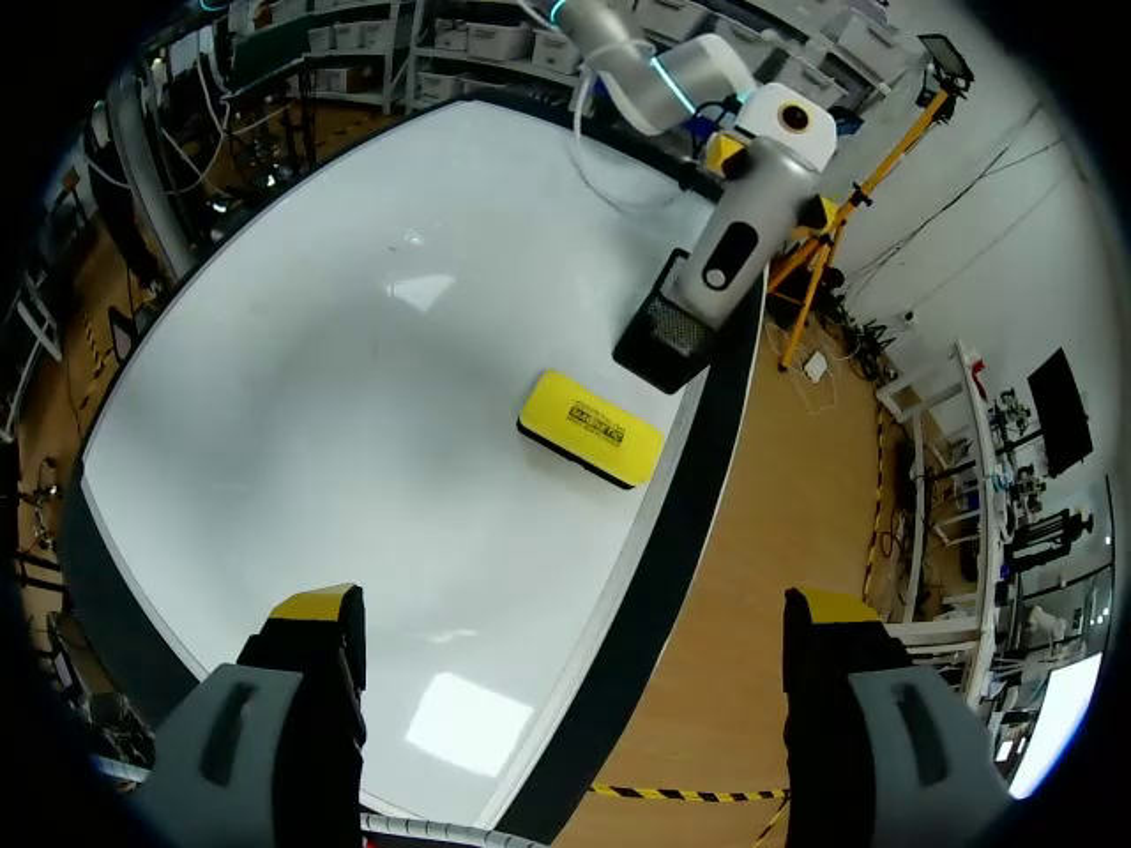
In reality, the yellow eraser @ (562, 416) is 5 centimeters wide.
The object referred to as the yellow eraser @ (562, 416) is roughly 11 centimeters long.
